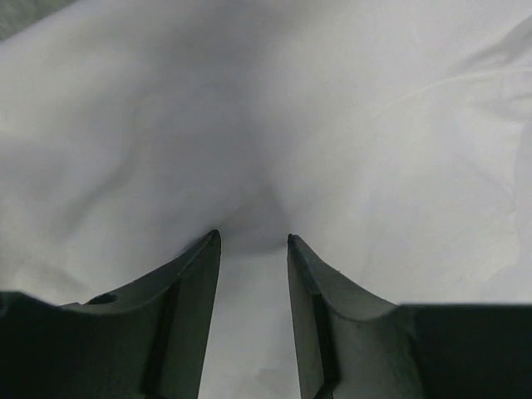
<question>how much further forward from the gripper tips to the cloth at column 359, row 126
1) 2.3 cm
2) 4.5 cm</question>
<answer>2</answer>
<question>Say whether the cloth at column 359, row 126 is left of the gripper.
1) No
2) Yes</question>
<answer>1</answer>
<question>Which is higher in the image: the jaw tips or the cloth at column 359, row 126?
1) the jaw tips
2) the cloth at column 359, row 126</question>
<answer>2</answer>
